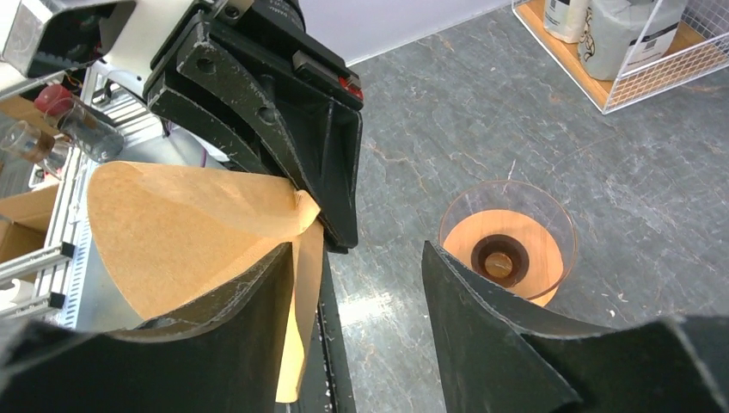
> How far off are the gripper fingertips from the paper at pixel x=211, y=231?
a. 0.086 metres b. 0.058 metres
b
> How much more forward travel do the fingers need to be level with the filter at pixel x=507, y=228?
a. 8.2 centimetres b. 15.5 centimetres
b
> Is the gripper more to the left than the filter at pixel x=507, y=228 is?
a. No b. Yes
b
